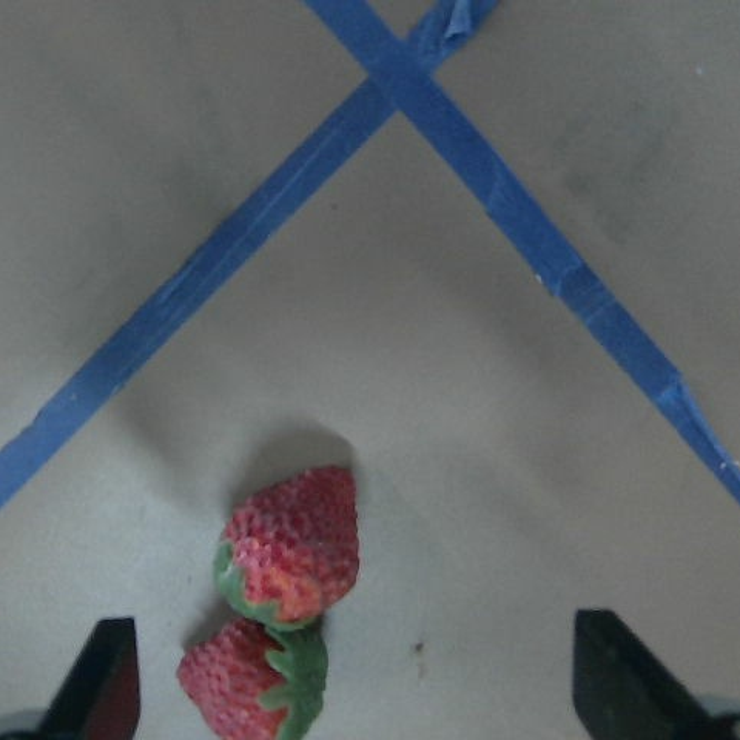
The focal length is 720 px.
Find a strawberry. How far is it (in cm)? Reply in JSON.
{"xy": [255, 679], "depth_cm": 16.4}
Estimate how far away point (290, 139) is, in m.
0.16
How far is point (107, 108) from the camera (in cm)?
16.0
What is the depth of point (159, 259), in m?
0.17
